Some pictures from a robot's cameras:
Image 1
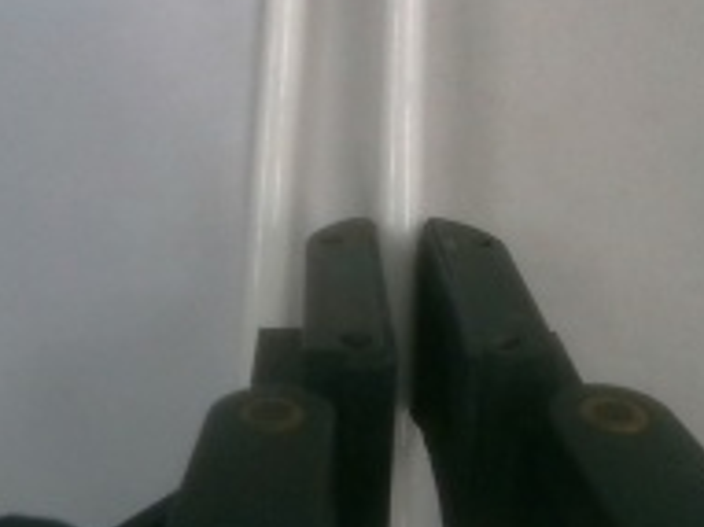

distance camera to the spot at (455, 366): 0.080 m.
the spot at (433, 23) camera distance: 0.124 m.
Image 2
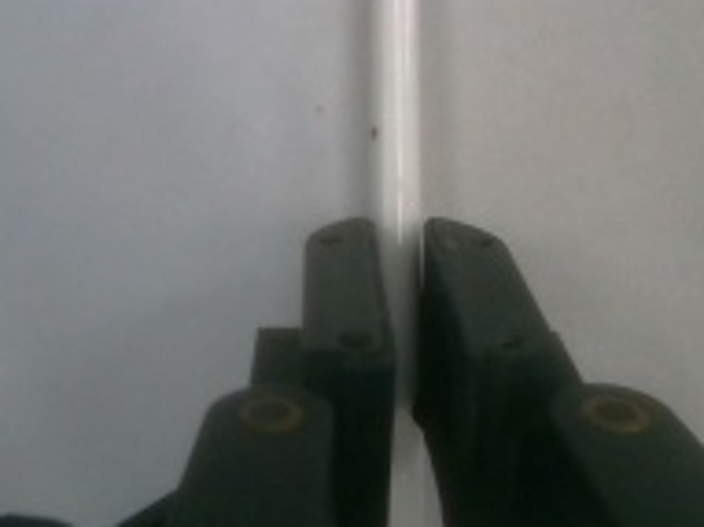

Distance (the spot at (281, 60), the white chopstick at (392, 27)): 0.017 m.
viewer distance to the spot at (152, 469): 0.120 m.
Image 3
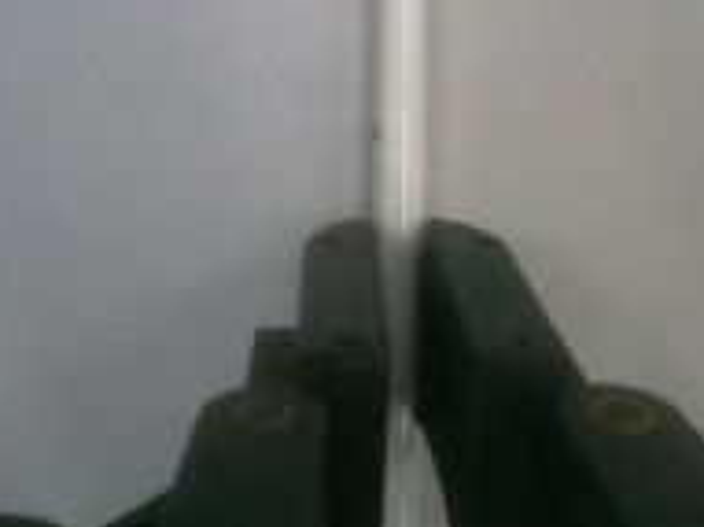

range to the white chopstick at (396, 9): 0.108 m.
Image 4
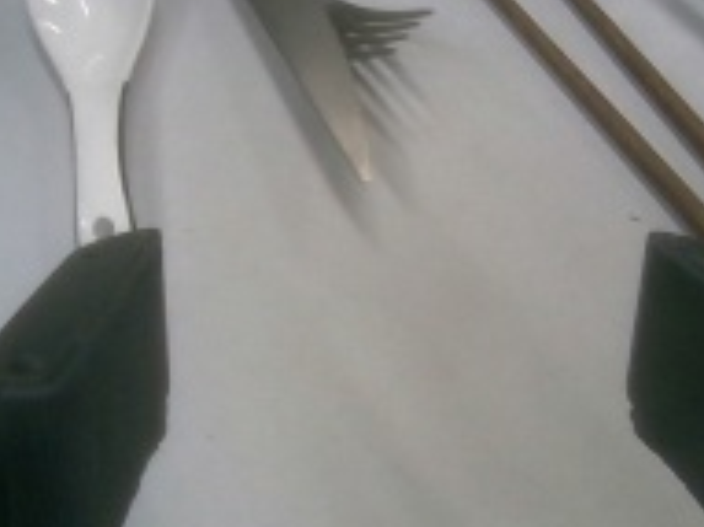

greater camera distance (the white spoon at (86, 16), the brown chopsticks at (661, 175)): The white spoon.
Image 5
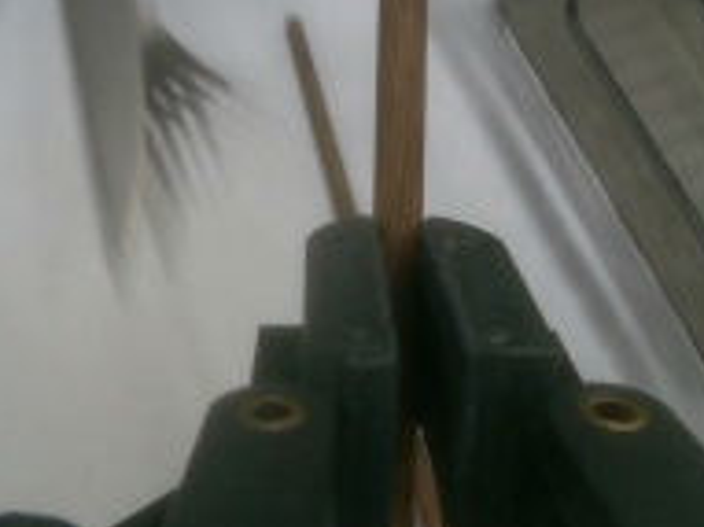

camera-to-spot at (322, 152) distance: 0.230 m.
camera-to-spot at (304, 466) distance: 0.063 m.
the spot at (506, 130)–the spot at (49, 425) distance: 0.150 m.
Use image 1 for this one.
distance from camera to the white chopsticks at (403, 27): 0.124 m.
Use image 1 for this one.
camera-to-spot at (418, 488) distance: 0.109 m.
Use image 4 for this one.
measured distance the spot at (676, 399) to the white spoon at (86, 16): 0.218 m.
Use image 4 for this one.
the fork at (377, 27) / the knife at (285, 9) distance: 0.029 m.
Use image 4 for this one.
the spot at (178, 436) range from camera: 0.199 m.
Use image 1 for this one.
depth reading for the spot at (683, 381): 0.129 m.
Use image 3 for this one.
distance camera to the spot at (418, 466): 0.097 m.
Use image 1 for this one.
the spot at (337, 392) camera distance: 0.076 m.
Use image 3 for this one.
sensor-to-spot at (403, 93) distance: 0.109 m.
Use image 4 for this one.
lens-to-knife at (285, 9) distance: 0.242 m.
